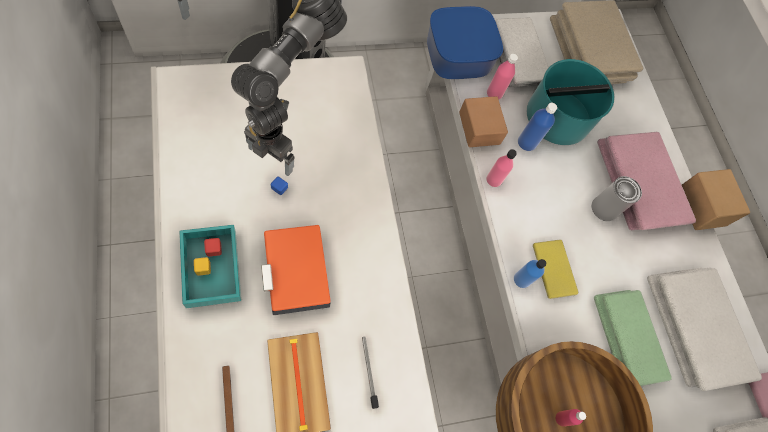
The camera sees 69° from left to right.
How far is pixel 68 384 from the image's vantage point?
1.801 meters

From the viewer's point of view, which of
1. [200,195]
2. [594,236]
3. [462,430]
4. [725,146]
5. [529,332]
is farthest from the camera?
[725,146]

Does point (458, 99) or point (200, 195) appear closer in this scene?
point (200, 195)

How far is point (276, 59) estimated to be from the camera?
1191 mm

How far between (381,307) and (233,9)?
1632mm

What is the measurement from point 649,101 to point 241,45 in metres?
1.725

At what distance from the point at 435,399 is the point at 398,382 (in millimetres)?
826

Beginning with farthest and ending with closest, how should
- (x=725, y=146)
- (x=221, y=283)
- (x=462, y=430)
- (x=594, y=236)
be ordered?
1. (x=725, y=146)
2. (x=462, y=430)
3. (x=594, y=236)
4. (x=221, y=283)

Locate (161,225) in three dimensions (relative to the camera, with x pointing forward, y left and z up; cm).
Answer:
(150.8, 60.1, -2.6)

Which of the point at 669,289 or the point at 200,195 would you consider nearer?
the point at 200,195

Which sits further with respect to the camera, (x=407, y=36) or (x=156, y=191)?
(x=407, y=36)

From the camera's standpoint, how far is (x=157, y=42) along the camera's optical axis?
2.554 m

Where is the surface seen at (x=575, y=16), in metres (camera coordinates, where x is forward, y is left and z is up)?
(2.267, -0.777, 0.810)

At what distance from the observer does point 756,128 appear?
2.634 m

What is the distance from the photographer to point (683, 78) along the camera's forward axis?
3.028 metres

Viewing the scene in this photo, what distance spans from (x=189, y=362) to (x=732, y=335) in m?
1.681

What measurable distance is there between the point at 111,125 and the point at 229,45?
651 millimetres

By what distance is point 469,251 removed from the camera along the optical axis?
2.387 metres

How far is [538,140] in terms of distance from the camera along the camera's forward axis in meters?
2.028

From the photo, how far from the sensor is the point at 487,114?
203.2 cm

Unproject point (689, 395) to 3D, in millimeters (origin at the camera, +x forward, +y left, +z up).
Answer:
(1808, -989, -581)

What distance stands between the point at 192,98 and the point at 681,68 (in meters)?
2.635

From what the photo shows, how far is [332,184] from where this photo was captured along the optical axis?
1624 millimetres
